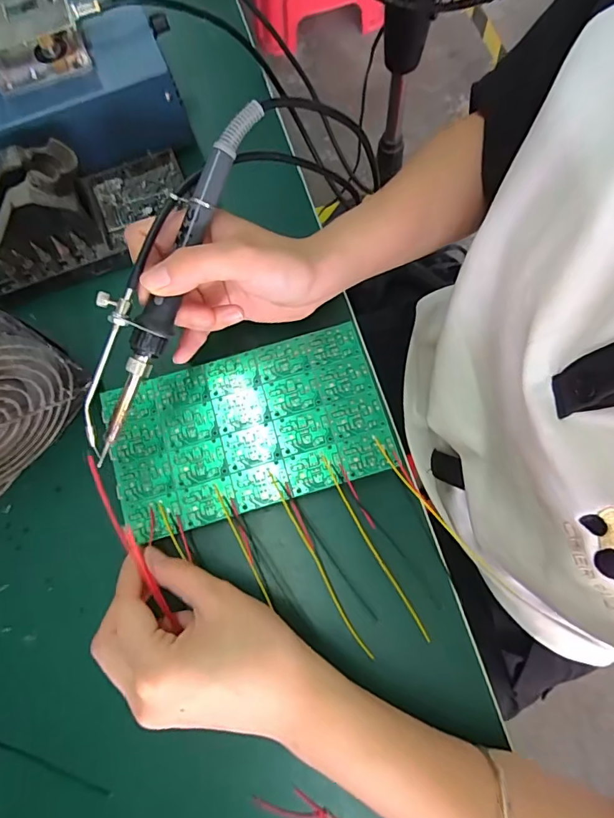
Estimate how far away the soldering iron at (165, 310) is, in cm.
25.7
